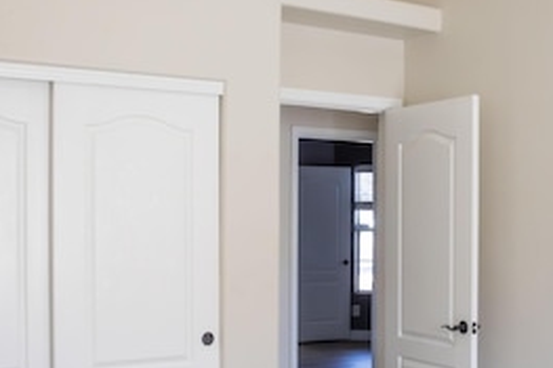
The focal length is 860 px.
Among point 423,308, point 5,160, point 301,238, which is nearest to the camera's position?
point 5,160

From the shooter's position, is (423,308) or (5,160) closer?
(5,160)

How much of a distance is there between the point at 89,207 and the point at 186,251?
0.51m

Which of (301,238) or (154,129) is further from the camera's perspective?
(301,238)

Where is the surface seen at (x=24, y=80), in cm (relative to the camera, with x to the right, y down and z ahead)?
(-109, -44, 387)

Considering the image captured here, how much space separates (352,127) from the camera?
6326mm

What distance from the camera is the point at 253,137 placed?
431 centimetres

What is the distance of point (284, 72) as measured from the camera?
4.82 metres

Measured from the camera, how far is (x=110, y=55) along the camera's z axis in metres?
3.97

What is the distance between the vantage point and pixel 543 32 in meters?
4.27

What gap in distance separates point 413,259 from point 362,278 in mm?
6502

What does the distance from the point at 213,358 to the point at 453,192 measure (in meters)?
1.50

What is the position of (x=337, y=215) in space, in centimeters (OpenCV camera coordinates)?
(80, 42, 1114)

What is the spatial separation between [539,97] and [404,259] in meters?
1.19

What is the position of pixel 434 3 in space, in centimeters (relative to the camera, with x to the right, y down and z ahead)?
(91, -104, 497)

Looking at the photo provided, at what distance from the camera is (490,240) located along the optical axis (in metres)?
4.53

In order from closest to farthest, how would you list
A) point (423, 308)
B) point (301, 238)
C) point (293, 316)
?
1. point (423, 308)
2. point (293, 316)
3. point (301, 238)

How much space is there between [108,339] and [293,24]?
201cm

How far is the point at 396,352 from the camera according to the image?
4913mm

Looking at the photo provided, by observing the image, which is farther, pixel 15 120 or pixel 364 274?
pixel 364 274

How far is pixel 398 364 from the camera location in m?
4.90

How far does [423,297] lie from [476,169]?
2.67 ft

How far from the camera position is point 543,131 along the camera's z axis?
4244mm
